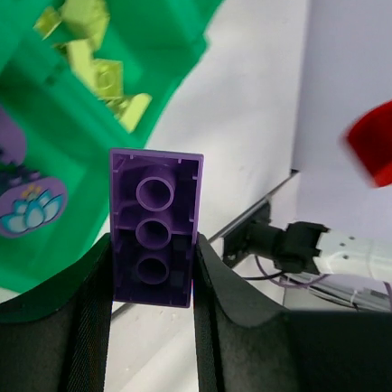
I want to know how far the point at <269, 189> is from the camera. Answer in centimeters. Estimated at 77.4 cm.
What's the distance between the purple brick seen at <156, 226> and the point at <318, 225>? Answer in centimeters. I'd say 53.3 cm.
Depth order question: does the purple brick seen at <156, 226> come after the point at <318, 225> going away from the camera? nope
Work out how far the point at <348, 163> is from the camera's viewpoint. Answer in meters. That's 0.827 m.
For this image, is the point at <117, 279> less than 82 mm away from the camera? nope
